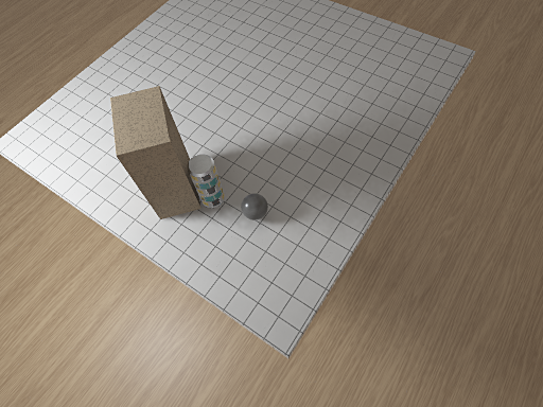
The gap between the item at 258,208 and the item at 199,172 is 4.8cm.
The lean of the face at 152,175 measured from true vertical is 0 deg.
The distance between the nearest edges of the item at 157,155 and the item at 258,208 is 9.3cm.
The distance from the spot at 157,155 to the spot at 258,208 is 22.7cm.
